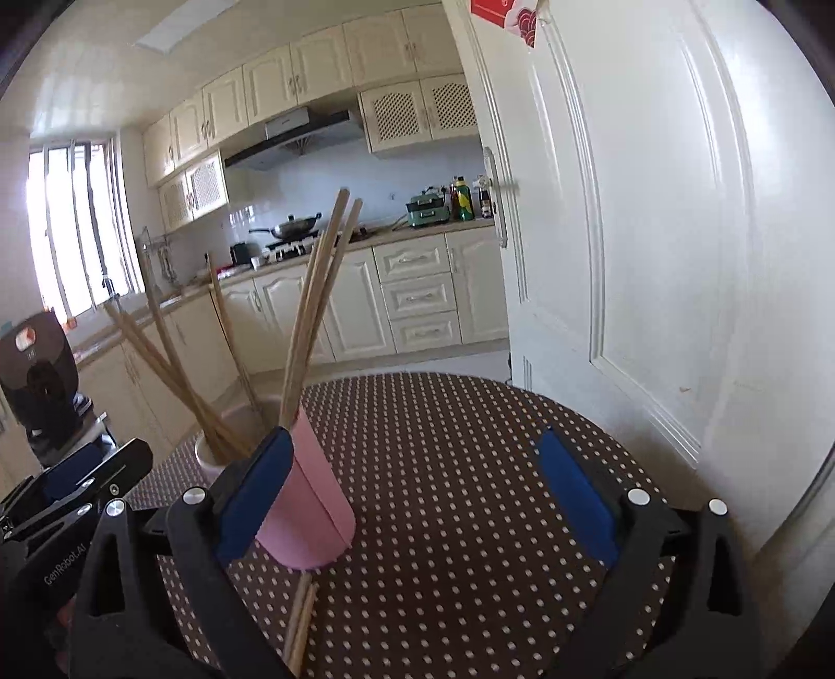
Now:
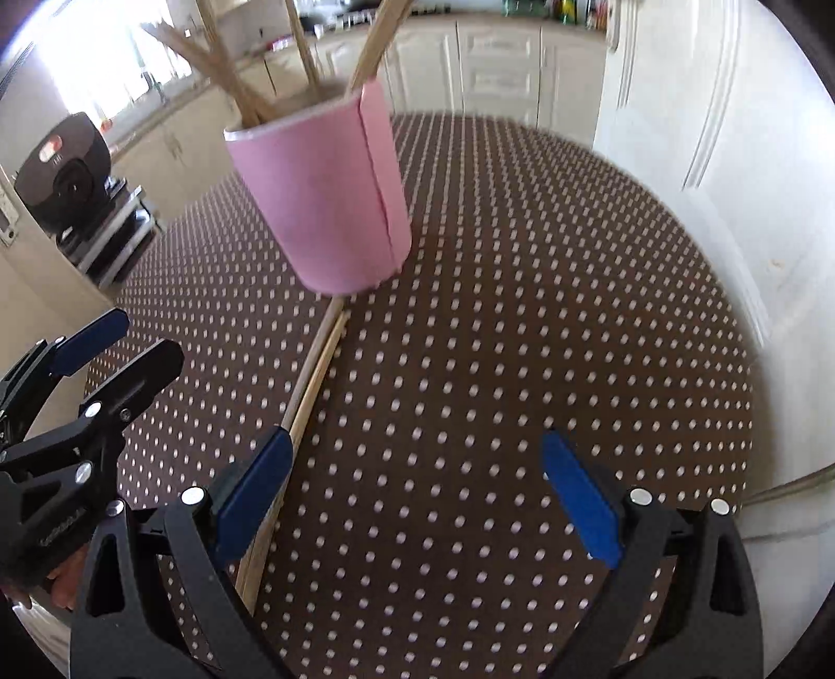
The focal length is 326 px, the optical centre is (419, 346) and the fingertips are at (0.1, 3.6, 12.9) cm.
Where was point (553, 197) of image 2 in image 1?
[465, 451]
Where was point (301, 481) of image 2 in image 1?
out of view
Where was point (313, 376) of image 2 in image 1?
[299, 630]
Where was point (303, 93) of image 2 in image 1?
[248, 409]
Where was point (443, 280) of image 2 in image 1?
[384, 550]
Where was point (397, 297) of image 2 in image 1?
[351, 569]
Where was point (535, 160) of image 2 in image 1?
[446, 412]
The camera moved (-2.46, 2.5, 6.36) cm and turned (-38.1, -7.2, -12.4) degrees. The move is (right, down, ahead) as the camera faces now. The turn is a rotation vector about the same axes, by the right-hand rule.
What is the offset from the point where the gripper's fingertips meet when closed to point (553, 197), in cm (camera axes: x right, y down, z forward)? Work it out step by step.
Match in image 1: (465, 451)
Lens distortion: too large to triangulate
Depth ≈ 21.9 cm
Right of the camera ≈ 10.4 cm
Down from the camera ≈ -11.5 cm
Offset = (right, down, depth) − fingertips = (10.4, -11.5, 21.9) − (0.1, 3.6, 12.9) = (10.3, -15.1, 9.0) cm
Is that point where the fingertips would close? no
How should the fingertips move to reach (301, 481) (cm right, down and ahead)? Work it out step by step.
Match in image 1: out of view, so can't triangulate
Depth ≈ 14.6 cm
Right of the camera ≈ -5.9 cm
Down from the camera ≈ 6.8 cm
Offset = (right, down, depth) − fingertips = (-5.9, 6.8, 14.6) − (0.1, 3.6, 12.9) = (-6.0, 3.2, 1.7) cm
Is that point where the fingertips would close? no
